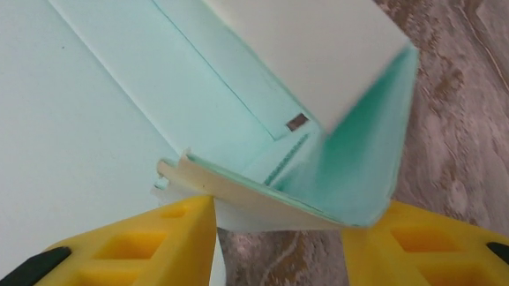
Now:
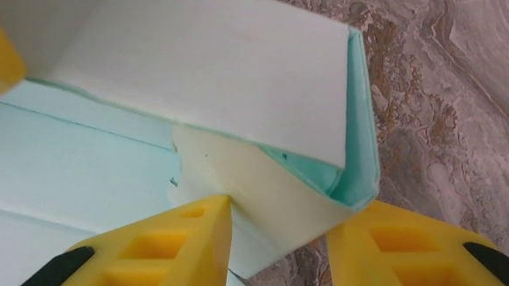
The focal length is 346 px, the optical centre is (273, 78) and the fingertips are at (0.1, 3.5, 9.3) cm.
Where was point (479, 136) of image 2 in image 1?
[479, 103]
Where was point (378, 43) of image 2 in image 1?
[406, 1]
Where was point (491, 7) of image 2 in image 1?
out of view
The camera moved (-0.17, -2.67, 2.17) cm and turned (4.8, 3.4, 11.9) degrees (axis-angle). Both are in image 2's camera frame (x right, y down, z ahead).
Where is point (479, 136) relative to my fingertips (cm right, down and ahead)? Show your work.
Match in image 1: (479, 103)
Lens distortion: small
With the camera's turn undone = (479, 103) rotated by (-4.8, -3.4, -11.9) degrees = (457, 91)
Disparity in y = 91 - 136 = -45 px
Pixels from centre = 91 - 78 = 13 px
Depth = (focal length * move down - pixels from centre * move ahead) / disparity = (346 * (-2.67) - 13 * 2.17) / (-45) = (-923.82 - 28.21) / (-45) = -952.03 / (-45) = 21.2 cm
Right of the camera ≈ 12.8 cm
Down from the camera ≈ 3.6 cm
From the fingertips = (right, down, depth) - fingertips = (12.8, 3.6, 21.2) - (0.1, 3.5, 9.3) = (12.7, 0.1, 11.9) cm
Between the fingers? no
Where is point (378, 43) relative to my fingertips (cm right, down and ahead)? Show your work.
Match in image 1: (406, 1)
Lens distortion: small
With the camera's turn undone = (406, 1) rotated by (-4.8, -3.4, -11.9) degrees = (366, 9)
Disparity in y = 9 - 43 = -34 px
Pixels from centre = 9 - 78 = -69 px
Depth = (focal length * move down - pixels from centre * move ahead) / disparity = (346 * (-2.67) - (-69) * 2.17) / (-34) = (-923.82 - (-149.73)) / (-34) = -774.09 / (-34) = 22.8 cm
Right of the camera = (x - centre x) * depth / focal length = (378 - 273) * 22.8 / 346 = 6.9 cm
Down from the camera = (y - centre y) * depth / focal length = (43 - 78) * 22.8 / 346 = -2.3 cm
From the fingertips = (right, down, depth) - fingertips = (6.9, -2.3, 22.8) - (0.1, 3.5, 9.3) = (6.8, -5.8, 13.5) cm
Between the fingers? no
